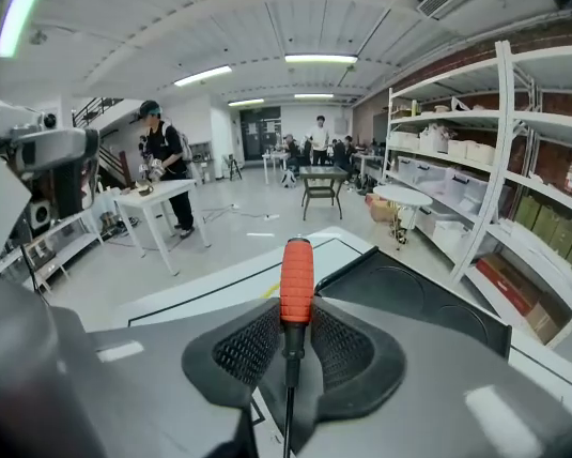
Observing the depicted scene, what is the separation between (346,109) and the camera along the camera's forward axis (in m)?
4.806

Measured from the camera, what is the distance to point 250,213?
2582 millimetres

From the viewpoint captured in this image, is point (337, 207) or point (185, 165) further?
point (337, 207)

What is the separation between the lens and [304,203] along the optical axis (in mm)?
2831

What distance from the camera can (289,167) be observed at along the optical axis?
12.729ft

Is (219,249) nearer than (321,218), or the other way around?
(219,249)

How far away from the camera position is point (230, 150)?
18.144 ft

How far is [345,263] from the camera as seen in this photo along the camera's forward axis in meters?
0.343

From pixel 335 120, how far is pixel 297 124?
140.3 centimetres

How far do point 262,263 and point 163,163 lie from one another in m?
1.945

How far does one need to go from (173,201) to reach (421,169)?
9.889 ft

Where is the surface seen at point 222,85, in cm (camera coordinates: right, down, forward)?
(-189.2, -409.5, 351.4)

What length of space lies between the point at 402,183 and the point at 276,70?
12.809ft

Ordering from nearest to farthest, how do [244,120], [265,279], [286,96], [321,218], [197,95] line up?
[265,279] → [321,218] → [197,95] → [286,96] → [244,120]

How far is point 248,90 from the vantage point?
4209 millimetres

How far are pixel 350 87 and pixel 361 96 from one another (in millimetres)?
524

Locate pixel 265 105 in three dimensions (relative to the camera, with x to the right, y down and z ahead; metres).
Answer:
(-0.795, -4.468, 4.933)

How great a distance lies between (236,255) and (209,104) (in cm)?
507.3

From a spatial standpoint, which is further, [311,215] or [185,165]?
[311,215]

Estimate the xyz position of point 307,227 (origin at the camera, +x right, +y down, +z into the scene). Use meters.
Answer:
(0.284, -0.019, 2.135)

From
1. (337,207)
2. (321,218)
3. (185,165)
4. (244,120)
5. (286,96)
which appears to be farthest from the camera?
(244,120)

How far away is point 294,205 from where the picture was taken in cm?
277.2

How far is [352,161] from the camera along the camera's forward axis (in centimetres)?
418.2
